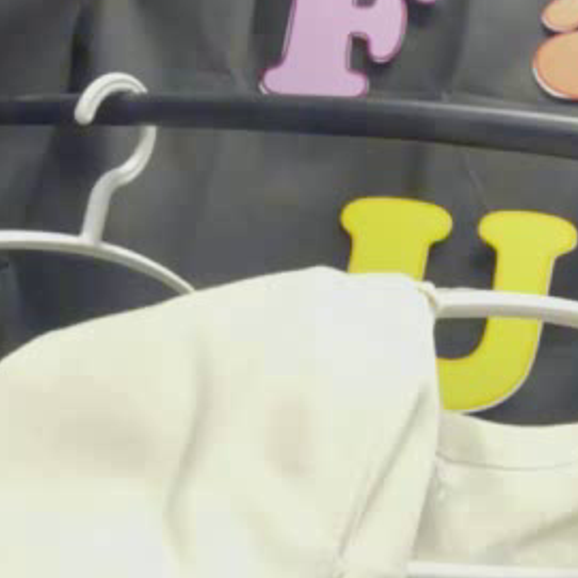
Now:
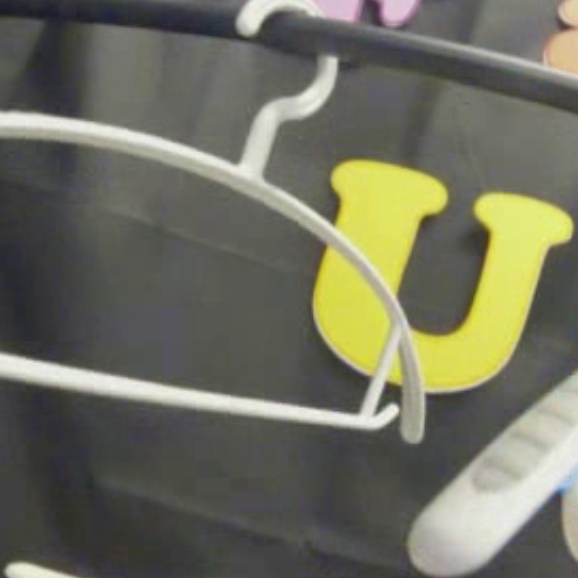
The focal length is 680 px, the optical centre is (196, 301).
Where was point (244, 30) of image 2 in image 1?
[81, 119]
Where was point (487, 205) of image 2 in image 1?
[491, 225]
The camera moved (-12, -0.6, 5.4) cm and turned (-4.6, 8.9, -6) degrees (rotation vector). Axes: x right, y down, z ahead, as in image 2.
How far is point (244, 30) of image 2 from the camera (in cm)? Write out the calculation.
Same point in image 1: (81, 119)
Lens distortion: too large to triangulate
Depth by eye ≈ 26.9 cm
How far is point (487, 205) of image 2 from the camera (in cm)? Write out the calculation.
Same point in image 1: (491, 225)
Lens distortion: too large to triangulate
Depth by eye ≈ 88.0 cm
